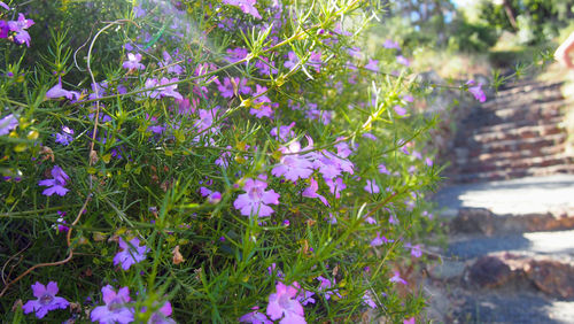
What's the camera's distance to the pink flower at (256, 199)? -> 11.5 inches
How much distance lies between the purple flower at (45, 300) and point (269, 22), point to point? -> 10.0 inches
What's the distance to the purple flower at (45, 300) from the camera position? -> 11.5 inches
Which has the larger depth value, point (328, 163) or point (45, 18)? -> point (45, 18)
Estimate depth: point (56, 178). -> 11.8 inches
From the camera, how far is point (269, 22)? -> 16.5 inches
